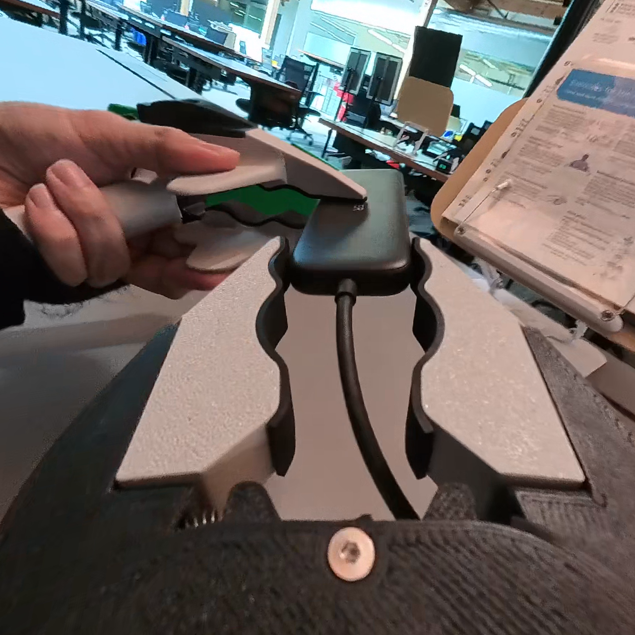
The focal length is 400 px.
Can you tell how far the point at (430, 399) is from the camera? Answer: 7.5 cm
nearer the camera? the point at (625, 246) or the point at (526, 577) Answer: the point at (526, 577)
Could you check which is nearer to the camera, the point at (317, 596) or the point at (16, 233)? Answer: the point at (317, 596)
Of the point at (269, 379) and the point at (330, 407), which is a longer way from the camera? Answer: the point at (330, 407)
